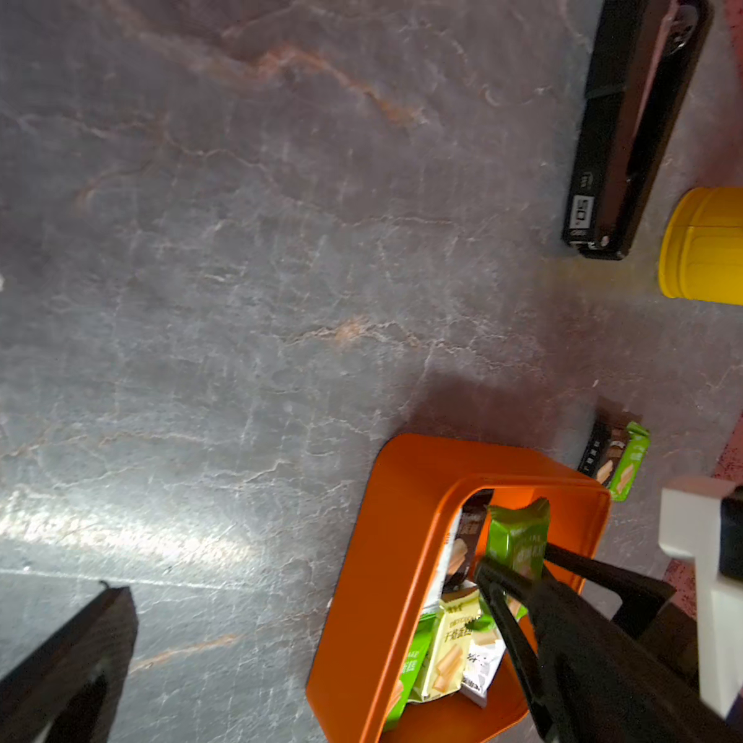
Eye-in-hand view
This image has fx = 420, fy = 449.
my fingertips and the black stapler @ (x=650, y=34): how far apart in cm? Leave out the unit. 33.2
Which one's closer to my fingers, the green packet @ (x=518, y=530) or the orange storage box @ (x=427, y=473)? orange storage box
